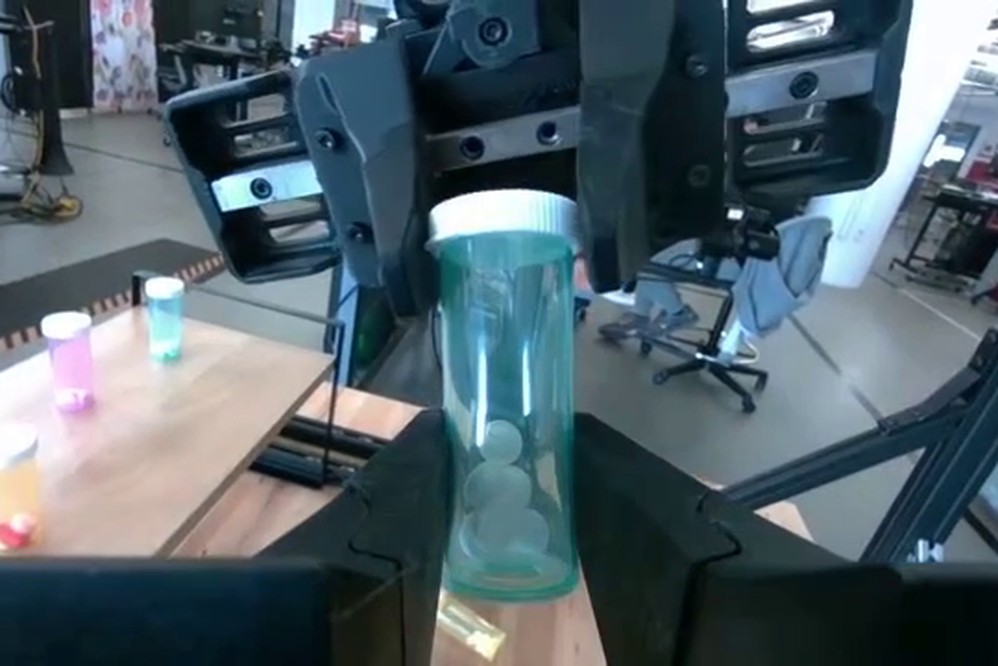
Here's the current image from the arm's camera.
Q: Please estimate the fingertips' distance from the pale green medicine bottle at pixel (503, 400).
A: I'd put it at 16 millimeters.
